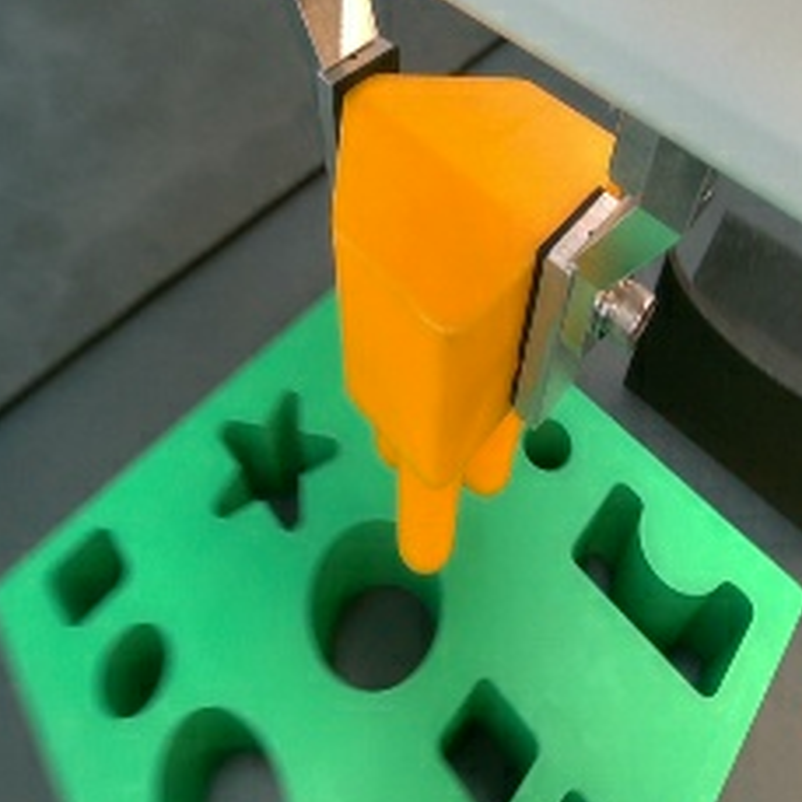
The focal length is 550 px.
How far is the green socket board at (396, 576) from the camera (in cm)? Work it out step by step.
Real size ≈ 31.4 cm
Edge pixels: (8, 576), (786, 576)
Size in the image = 786 - 8 = 778 px
Distance = focal length * real size / size in the image = 550 * 31.4 / 778 = 22.2 cm
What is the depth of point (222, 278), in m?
0.376
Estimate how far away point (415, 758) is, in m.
0.189
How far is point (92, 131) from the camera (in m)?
0.341
